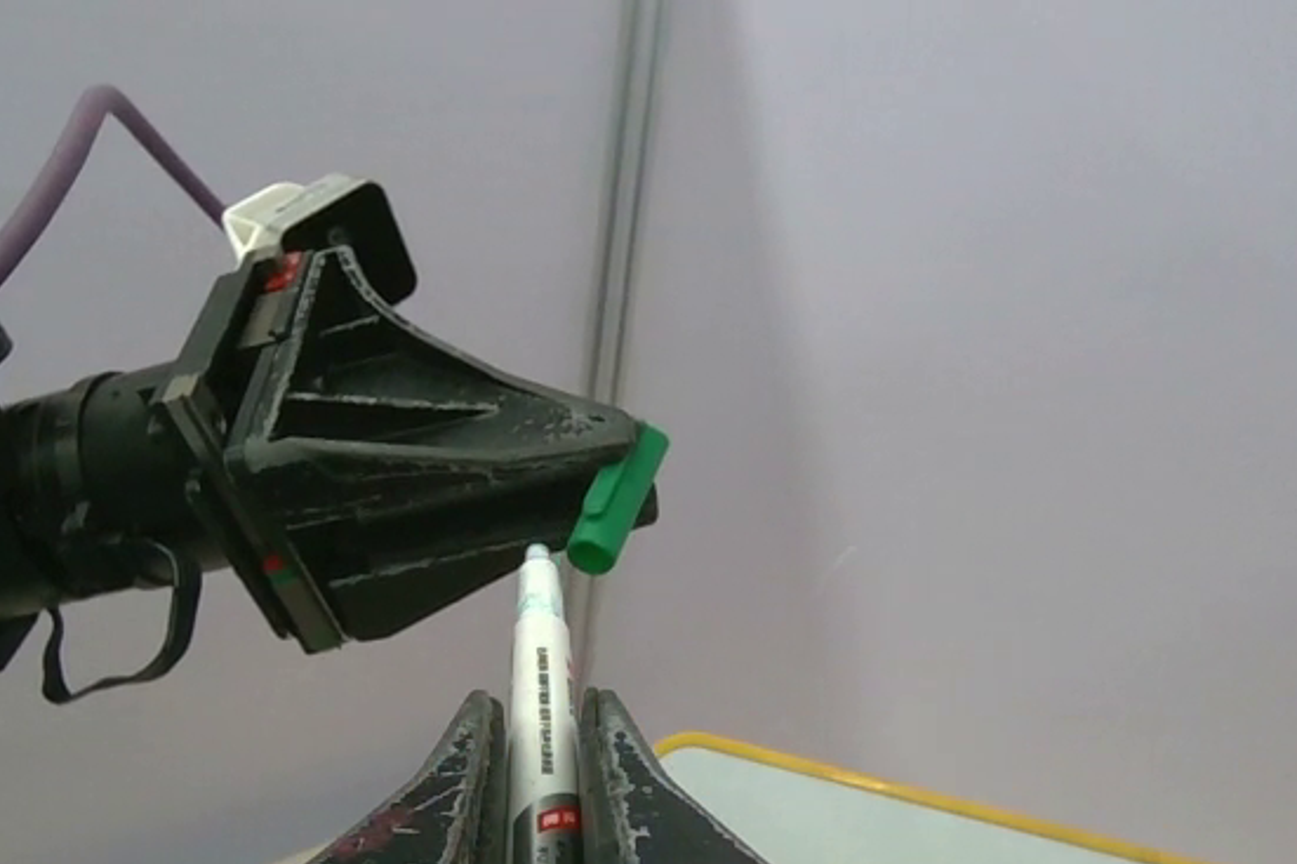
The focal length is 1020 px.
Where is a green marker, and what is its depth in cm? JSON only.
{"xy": [624, 481], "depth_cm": 22.6}
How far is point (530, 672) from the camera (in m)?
0.146
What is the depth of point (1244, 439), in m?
0.633
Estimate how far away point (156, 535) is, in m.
0.257
